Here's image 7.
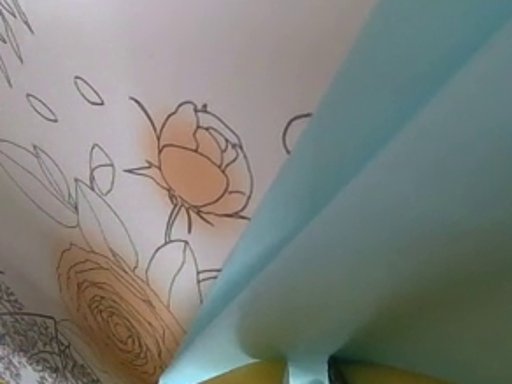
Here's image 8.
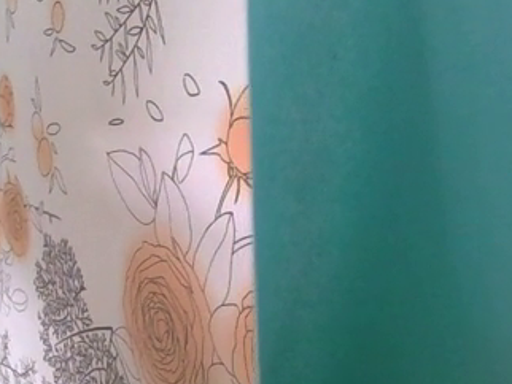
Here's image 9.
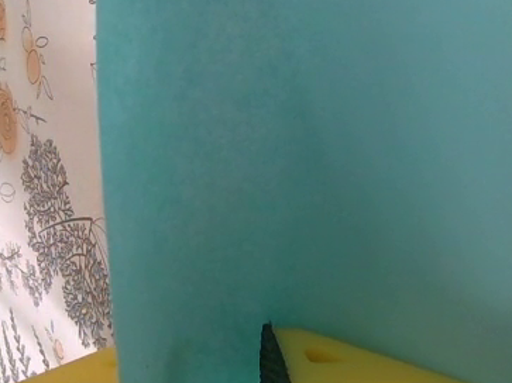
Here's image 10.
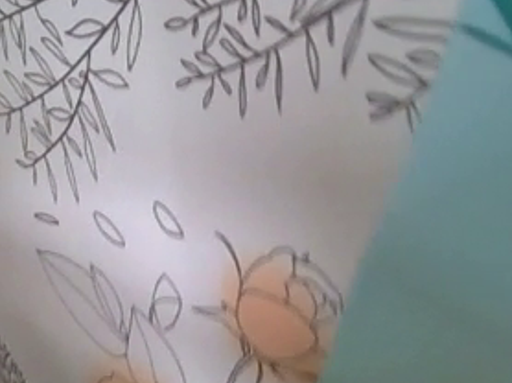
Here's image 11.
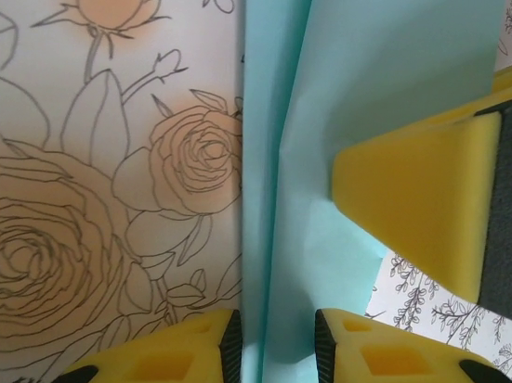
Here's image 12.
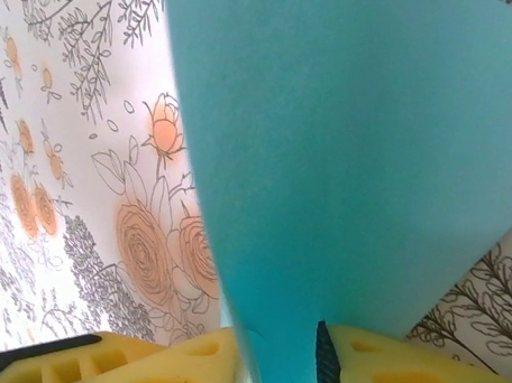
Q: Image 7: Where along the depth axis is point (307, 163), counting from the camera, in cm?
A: Approximately 7.7cm
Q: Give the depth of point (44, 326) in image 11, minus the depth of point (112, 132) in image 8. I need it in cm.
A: -7.6cm
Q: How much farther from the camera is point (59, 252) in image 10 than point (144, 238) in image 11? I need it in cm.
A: 4.0cm
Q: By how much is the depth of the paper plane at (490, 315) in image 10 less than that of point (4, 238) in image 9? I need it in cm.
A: 17.4cm
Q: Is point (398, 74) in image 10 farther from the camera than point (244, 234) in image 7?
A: No
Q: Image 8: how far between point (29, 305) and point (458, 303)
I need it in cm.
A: Approximately 18.2cm
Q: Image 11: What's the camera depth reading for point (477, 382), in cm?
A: Approximately 5.5cm
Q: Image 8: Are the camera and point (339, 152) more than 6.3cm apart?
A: Yes
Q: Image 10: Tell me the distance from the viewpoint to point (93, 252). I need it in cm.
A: Approximately 11.4cm
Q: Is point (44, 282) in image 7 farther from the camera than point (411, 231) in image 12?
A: Yes
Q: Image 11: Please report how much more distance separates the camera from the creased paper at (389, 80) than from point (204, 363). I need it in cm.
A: Approximately 2.9cm
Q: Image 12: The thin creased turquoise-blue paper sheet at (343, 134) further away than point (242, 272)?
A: No
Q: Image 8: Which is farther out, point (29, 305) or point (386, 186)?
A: Point (29, 305)
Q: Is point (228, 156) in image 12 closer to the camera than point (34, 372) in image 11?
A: No
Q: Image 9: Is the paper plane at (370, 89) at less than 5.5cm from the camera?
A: No
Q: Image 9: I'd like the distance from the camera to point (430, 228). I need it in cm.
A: Approximately 7.4cm
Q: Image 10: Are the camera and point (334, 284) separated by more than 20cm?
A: No
